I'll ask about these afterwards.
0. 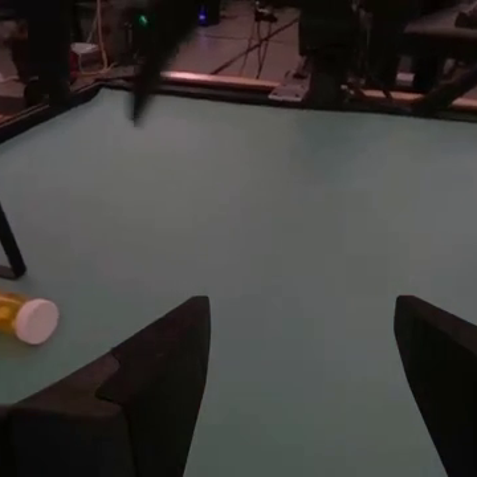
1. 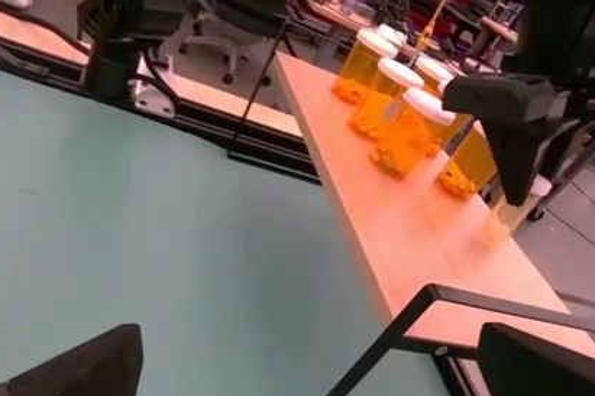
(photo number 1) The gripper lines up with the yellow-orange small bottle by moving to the right.
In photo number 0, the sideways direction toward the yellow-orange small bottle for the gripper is left.
